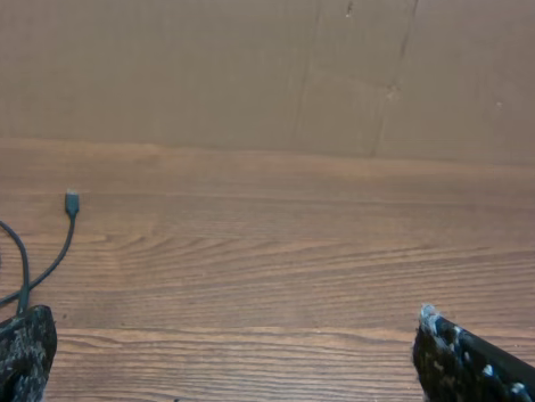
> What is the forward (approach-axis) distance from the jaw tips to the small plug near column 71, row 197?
30.4 centimetres
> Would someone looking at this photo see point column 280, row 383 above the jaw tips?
no
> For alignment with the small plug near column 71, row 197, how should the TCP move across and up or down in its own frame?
left 19.1 centimetres and down 11.1 centimetres
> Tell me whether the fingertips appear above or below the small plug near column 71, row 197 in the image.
below
